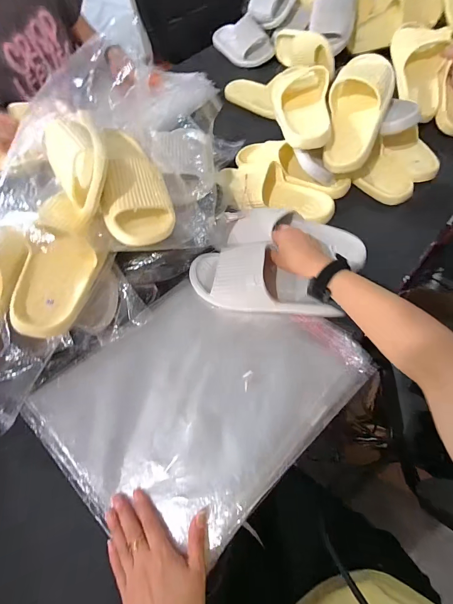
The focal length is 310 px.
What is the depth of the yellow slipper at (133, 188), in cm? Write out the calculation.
Opposite edges: (113, 130), (149, 246)
Actual size across the view ≈ 19.1 cm
Apparent size = √((149 − 113)² + (246 − 130)²) = 121 px
Depth = focal length × actual size / apparent size = 310 × 19.1 / 121 = 48.9 cm
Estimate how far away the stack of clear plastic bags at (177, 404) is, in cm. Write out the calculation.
Opposite edges: (275, 314), (100, 522)
Actual size across the view ≈ 39.0 cm
Apparent size = √((275 − 100)² + (522 − 314)²) = 272 px
Depth = focal length × actual size / apparent size = 310 × 39.0 / 272 = 44.4 cm
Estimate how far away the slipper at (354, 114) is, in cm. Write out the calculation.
Opposite edges: (376, 53), (330, 172)
Actual size across the view ≈ 24.2 cm
Apparent size = √((376 − 330)² + (172 − 53)²) = 128 px
Depth = focal length × actual size / apparent size = 310 × 24.2 / 128 = 58.6 cm
